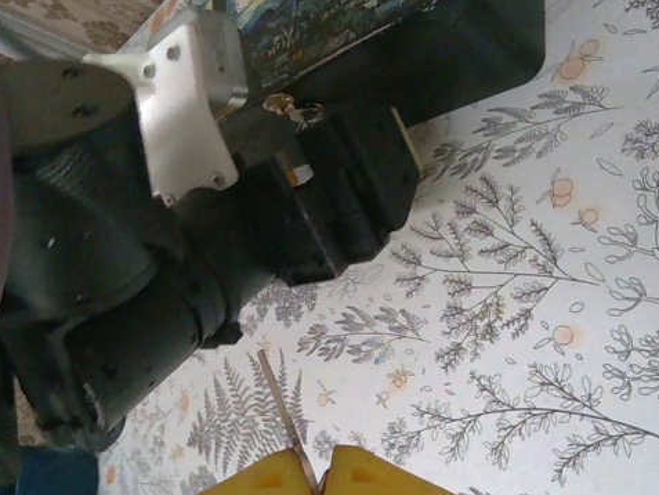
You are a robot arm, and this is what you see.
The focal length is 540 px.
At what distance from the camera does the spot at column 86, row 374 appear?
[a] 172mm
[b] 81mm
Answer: [a] 172mm
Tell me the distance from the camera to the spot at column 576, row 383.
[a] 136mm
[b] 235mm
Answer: [b] 235mm
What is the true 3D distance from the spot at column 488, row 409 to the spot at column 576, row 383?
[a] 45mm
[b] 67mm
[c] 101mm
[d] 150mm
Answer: [a] 45mm
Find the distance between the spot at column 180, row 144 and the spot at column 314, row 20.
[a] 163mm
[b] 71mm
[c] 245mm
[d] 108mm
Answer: [d] 108mm
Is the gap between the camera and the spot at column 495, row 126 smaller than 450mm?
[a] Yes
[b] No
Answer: [a] Yes
